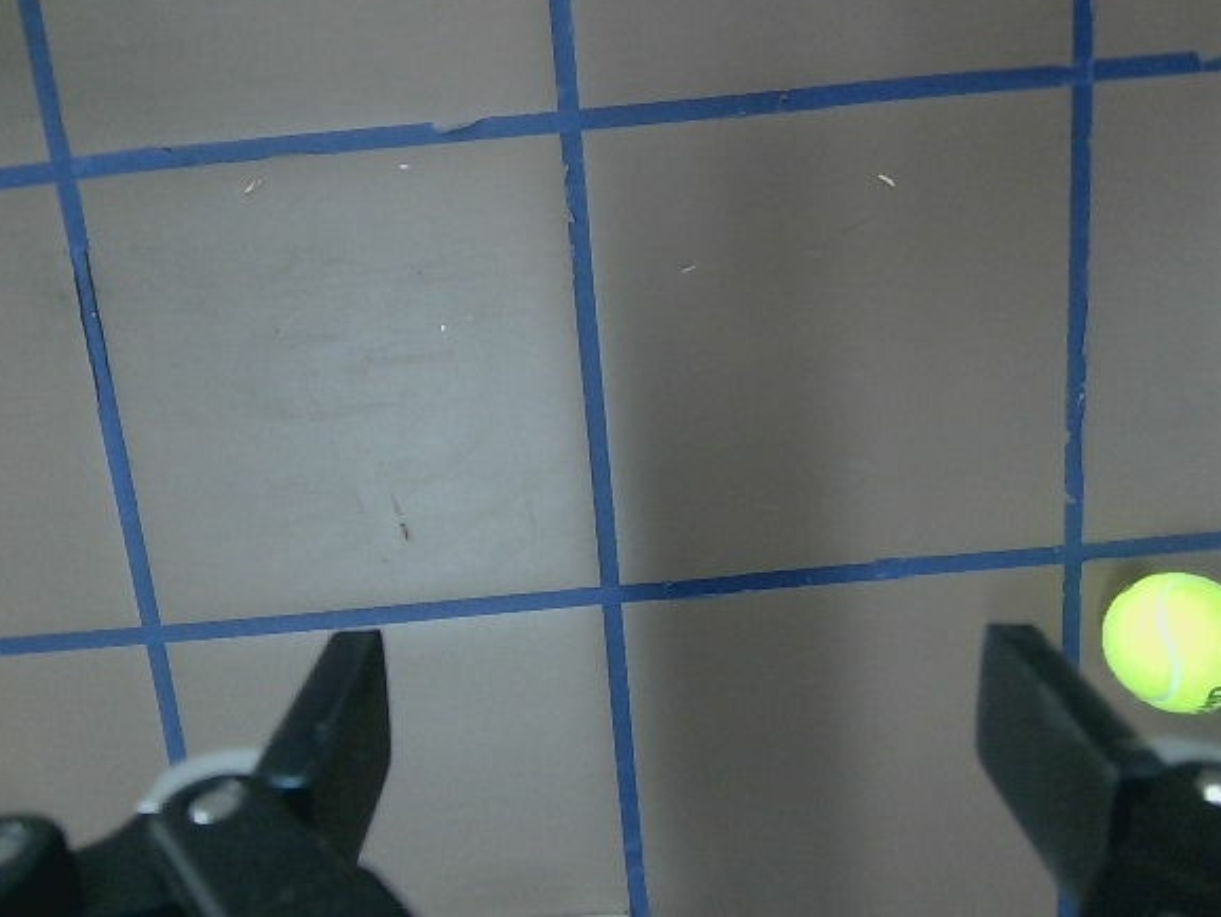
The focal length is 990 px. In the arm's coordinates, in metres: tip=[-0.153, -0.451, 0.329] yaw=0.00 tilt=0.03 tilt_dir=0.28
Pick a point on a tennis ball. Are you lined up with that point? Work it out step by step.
Tennis ball: at (1177, 632)
Where the gripper would land: (630, 352)
Offset right in the picture ≈ 0.254 m
Offset up in the picture ≈ -0.130 m
Picture right, in the arm's axes = (cos(yaw), sin(yaw)) = (cos(0.00), sin(0.00)) = (1.000, 0.000)
Picture up, in the arm's axes = (-sin(yaw), cos(yaw)) = (0.000, 1.000)
Move = offset right * picture right + offset up * picture up = 0.254 * (1.000, 0.000) + (-0.130) * (0.000, 1.000) = (0.254, -0.130) m
New position = tip + move = (-0.153, -0.451) + (0.254, -0.130) = (0.101, -0.581) m
Distance to move = sqrt(0.254^2 + (-0.130)^2) = 0.285 m
Lined up (within 0.02 m)? 0.285 >= 0.02, so no
